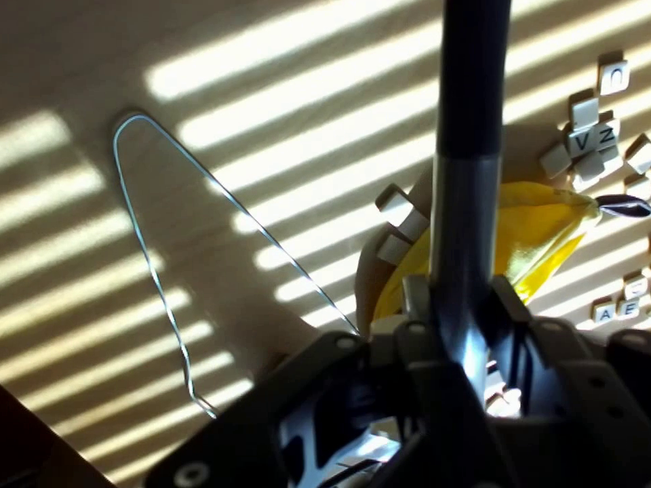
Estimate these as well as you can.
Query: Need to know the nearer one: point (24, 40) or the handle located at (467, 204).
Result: The handle located at (467, 204)
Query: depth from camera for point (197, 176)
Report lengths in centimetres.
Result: 30.2 centimetres
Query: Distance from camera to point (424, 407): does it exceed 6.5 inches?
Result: No
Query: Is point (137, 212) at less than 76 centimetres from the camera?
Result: Yes
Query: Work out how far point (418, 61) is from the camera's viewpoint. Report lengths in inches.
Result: 11.4 inches
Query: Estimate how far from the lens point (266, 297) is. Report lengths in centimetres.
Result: 35.1 centimetres
